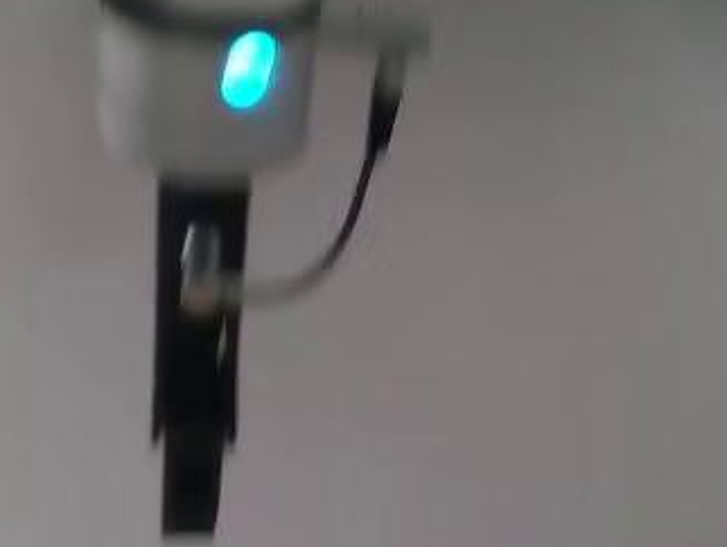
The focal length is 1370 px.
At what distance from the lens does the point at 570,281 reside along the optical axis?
0.68 meters

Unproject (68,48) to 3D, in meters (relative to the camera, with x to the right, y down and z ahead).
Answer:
(-0.169, -0.129, 0.827)

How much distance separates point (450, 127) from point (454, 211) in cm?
5.4

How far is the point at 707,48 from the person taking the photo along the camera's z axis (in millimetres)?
739

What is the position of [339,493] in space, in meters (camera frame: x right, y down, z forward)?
(-0.011, 0.103, 0.639)

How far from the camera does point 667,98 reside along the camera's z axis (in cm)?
72.7

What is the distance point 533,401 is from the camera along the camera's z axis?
645 millimetres

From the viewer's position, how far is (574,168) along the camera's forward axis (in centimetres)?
71.4

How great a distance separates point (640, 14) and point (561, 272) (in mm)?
169

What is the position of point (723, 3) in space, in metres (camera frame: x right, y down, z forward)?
(0.195, -0.146, 0.753)

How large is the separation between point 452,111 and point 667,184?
12.5cm

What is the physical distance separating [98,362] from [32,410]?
40 mm

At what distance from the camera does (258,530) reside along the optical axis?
0.64 meters

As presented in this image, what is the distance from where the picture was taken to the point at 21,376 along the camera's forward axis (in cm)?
71.2

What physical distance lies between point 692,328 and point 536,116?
0.15 metres

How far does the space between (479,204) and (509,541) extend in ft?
0.62

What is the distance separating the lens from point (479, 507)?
62.1cm

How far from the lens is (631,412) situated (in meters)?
0.63
